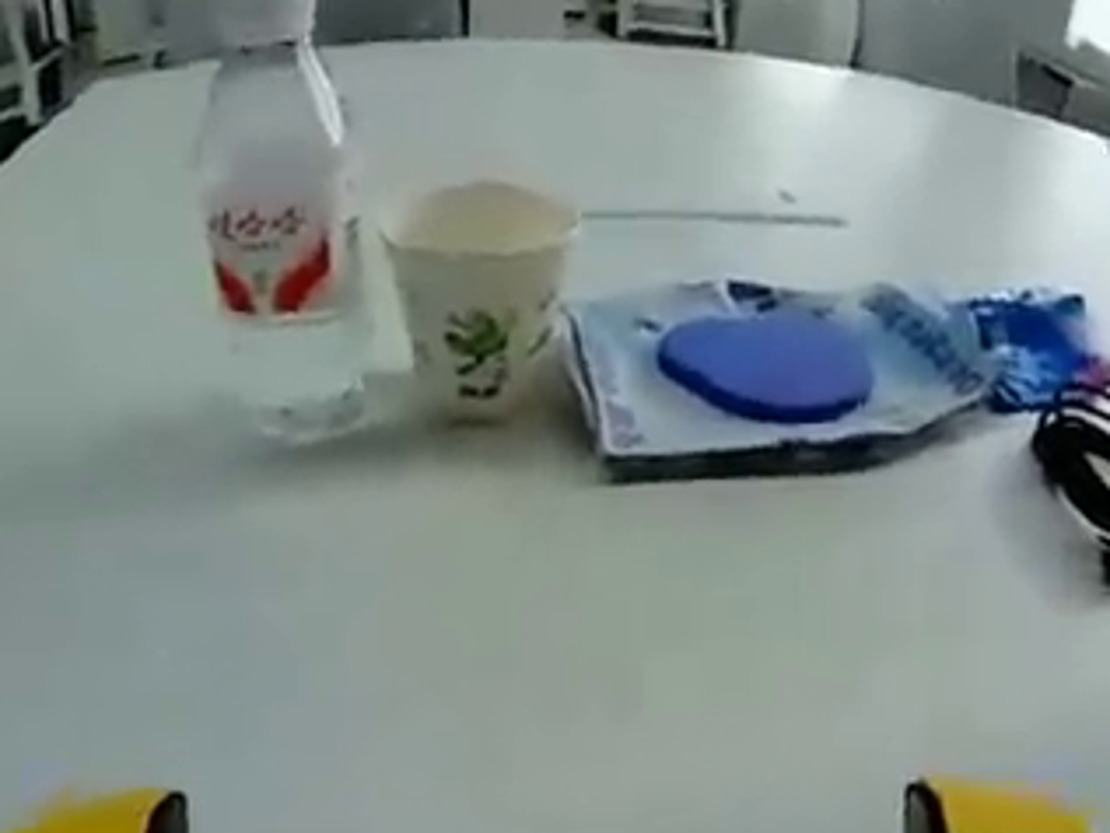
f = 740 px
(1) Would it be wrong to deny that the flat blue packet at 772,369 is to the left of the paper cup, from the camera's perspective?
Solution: no
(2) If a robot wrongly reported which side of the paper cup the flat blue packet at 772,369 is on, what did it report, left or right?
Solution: left
